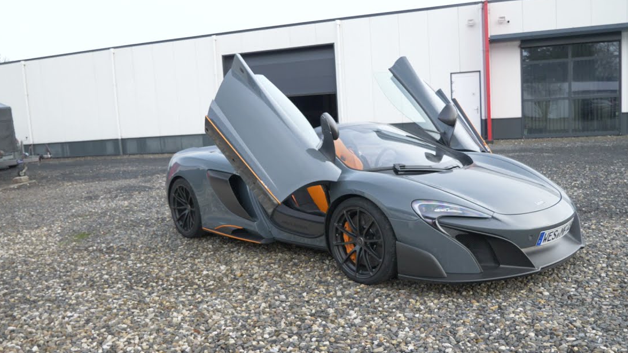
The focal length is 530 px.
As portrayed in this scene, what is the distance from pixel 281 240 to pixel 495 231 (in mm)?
1961

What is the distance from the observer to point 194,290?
4.12 metres

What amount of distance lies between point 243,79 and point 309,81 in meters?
15.9

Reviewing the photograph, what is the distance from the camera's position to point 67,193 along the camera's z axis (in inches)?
422

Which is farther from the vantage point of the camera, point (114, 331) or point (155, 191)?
point (155, 191)

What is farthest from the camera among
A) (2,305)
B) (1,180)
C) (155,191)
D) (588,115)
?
(588,115)

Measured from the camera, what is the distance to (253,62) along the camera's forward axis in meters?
20.9

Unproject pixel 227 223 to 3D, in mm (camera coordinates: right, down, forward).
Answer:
(-845, 465, 5169)

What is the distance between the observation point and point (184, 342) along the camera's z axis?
10.5 feet

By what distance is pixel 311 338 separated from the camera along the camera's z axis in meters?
3.15

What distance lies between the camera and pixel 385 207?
3704mm

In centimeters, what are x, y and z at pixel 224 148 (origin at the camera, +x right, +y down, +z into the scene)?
(-76, -24, 448)

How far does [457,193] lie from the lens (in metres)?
3.73

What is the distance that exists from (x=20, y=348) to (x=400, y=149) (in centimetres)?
313

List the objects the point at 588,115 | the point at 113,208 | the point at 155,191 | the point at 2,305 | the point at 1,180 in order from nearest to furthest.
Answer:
the point at 2,305 < the point at 113,208 < the point at 155,191 < the point at 1,180 < the point at 588,115

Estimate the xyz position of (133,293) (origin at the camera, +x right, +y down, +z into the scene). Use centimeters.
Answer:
(-142, 92, 415)

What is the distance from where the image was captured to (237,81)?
14.9ft

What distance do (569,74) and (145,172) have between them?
1363 centimetres

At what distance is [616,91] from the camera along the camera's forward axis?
17.0 meters

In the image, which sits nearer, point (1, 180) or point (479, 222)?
point (479, 222)

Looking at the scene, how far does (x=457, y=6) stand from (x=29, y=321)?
1706 cm

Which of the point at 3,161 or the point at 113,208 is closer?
the point at 113,208

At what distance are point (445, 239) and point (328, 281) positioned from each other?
1.06 meters
